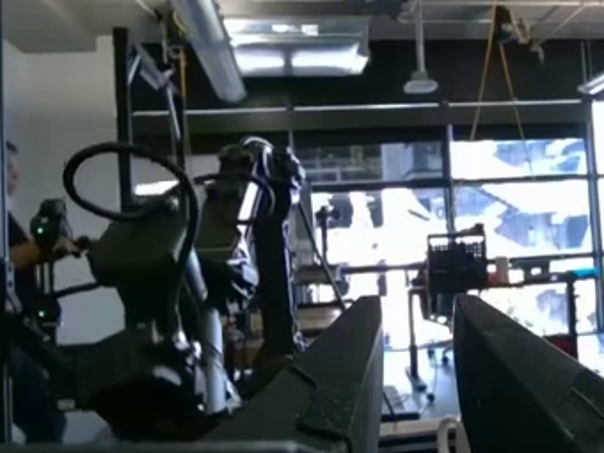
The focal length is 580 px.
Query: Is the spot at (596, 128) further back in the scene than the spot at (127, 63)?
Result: Yes
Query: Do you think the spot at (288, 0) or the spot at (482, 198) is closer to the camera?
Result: The spot at (288, 0)
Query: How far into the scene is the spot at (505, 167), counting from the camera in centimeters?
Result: 446 cm
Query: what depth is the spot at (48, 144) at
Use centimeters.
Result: 398 cm
